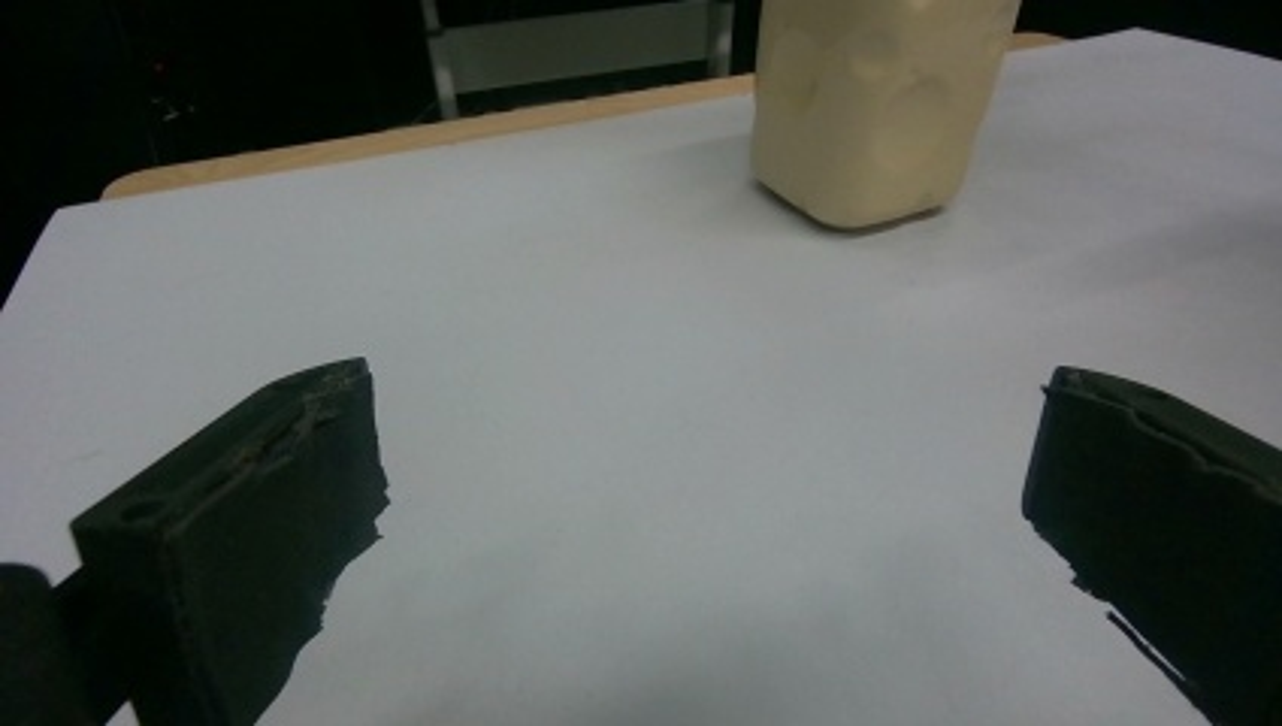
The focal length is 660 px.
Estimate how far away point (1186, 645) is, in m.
0.067
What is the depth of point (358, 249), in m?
0.295
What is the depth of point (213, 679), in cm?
5.9
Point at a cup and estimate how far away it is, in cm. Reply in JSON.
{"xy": [881, 104], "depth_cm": 25.4}
